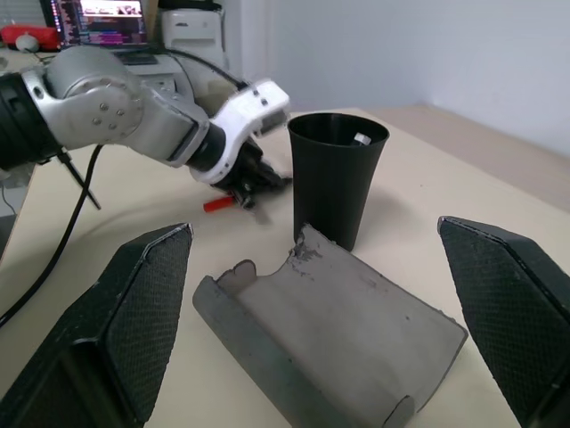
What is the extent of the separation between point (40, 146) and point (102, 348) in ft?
0.765

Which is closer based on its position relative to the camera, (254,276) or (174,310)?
(174,310)

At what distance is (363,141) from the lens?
0.307 m

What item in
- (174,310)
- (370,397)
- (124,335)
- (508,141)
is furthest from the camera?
(508,141)

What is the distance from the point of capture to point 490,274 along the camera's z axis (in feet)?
0.251

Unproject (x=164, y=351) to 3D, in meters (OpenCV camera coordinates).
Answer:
(-0.026, 0.031, 0.077)

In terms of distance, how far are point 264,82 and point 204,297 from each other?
206 millimetres

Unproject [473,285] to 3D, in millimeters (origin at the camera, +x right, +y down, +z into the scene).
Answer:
(46, 18, 84)

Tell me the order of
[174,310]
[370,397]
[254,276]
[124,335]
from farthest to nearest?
[254,276]
[370,397]
[174,310]
[124,335]

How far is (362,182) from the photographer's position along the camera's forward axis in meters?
0.281

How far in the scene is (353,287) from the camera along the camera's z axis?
0.857 ft

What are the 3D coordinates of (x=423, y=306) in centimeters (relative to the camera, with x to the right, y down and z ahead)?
(9.0, 6.0, 22.3)

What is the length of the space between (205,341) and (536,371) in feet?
0.710

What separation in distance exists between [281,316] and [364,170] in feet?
0.415

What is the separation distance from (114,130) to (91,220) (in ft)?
0.479

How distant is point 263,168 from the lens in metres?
0.374

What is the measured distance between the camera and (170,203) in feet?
1.290

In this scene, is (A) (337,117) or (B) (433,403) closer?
(B) (433,403)

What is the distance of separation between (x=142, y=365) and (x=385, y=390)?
192mm

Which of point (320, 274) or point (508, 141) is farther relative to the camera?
point (508, 141)

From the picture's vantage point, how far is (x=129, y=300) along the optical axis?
0.063 m

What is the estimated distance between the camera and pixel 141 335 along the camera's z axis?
67 mm

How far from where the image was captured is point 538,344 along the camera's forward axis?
0.207 ft
